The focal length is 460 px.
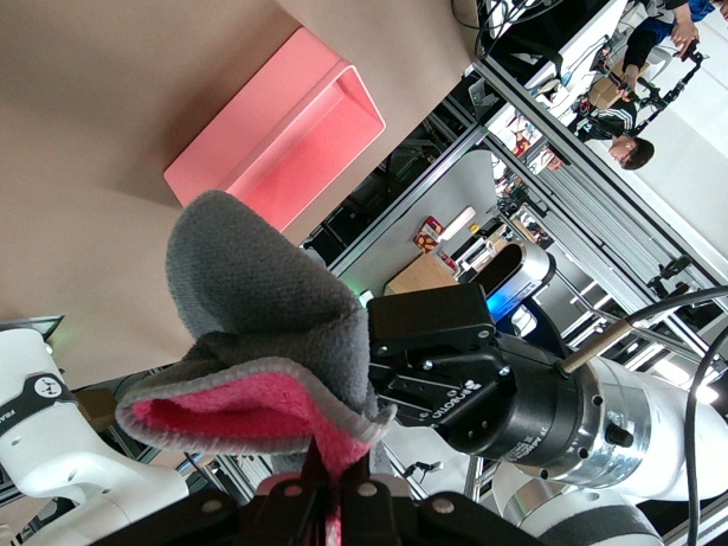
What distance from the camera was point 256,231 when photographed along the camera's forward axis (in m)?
0.144

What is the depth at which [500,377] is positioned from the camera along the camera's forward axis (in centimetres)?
24.5

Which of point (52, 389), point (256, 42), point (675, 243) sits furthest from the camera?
point (675, 243)

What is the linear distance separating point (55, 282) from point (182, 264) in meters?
0.701

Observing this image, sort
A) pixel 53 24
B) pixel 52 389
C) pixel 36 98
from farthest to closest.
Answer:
pixel 52 389 > pixel 36 98 > pixel 53 24

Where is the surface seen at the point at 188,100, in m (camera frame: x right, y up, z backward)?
(-0.232, 0.229, -0.611)

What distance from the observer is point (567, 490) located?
1.022 feet

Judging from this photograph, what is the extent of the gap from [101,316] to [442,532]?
0.930 m

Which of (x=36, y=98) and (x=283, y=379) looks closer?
(x=283, y=379)

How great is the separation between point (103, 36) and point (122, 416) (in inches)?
18.79

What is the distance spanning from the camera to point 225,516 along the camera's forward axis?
10.6 cm

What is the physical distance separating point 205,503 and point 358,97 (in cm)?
74.1

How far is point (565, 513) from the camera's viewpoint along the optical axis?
1.006 feet

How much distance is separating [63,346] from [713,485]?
0.973 m

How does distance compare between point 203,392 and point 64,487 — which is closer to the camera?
point 203,392

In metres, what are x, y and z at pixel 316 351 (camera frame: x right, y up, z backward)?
(-0.014, -0.023, -0.134)

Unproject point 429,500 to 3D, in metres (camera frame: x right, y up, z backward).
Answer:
(0.016, -0.056, -0.110)

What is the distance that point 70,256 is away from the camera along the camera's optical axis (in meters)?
0.690

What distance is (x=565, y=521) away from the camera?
30.4cm

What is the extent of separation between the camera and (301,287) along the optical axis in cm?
13.9

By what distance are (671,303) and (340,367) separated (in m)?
0.232

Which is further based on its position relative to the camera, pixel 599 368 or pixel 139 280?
pixel 139 280

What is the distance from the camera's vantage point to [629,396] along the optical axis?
278 mm
